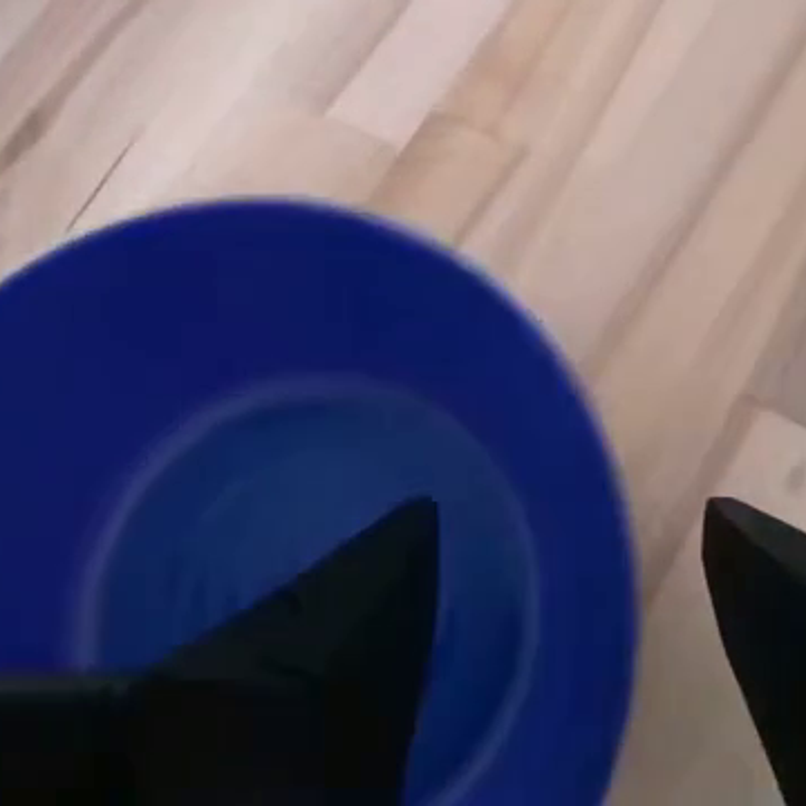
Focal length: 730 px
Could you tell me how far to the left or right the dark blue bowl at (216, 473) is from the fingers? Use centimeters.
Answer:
Looks like 6.4 cm to the left.
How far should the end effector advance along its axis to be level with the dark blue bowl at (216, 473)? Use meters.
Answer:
About 0.024 m.
